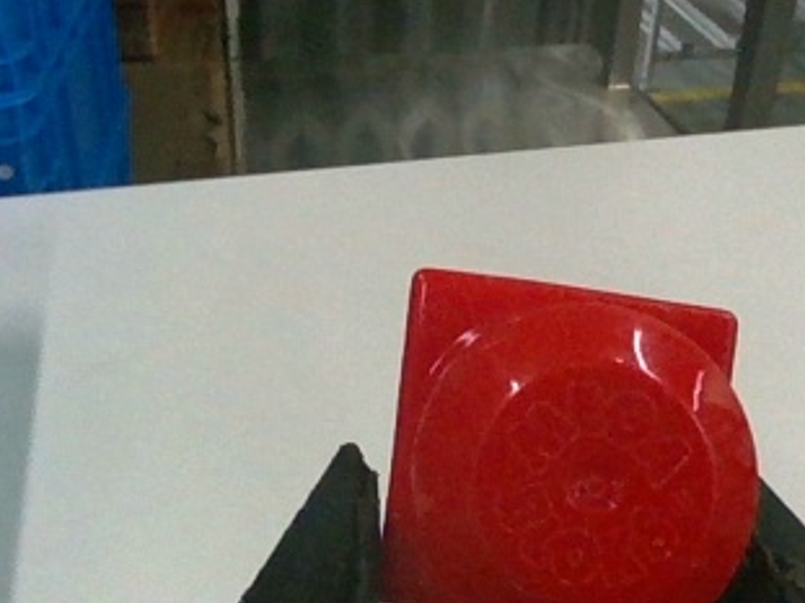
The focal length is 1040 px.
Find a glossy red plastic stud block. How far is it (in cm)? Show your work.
Position in the image: (573, 449)
Opposite edges: (394, 449), (756, 494)
Span in the image = sqrt((756 - 394)^2 + (494 - 449)^2) = 365 px
True span ≈ 2.9 cm
Depth = focal length * true span / span in the image = 1040 * 2.9 / 365 = 8.3 cm
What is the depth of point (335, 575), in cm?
7.8
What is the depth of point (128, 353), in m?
0.535
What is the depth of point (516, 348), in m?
0.082
